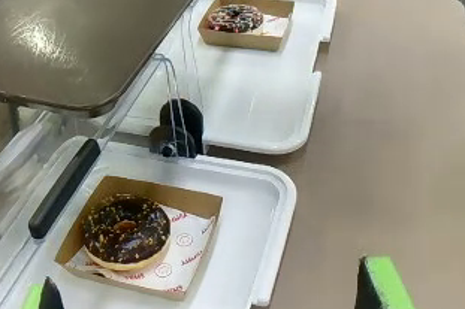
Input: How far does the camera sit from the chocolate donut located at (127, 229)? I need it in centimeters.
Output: Its depth is about 55.5 cm.
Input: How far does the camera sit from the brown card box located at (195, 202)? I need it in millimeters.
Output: Looks like 590 mm.
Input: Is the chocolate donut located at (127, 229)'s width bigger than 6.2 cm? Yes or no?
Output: Yes
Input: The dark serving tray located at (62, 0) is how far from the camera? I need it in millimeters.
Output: That's 618 mm.
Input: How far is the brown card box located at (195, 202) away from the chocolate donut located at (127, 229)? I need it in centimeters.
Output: Around 8.3 cm, point to point.
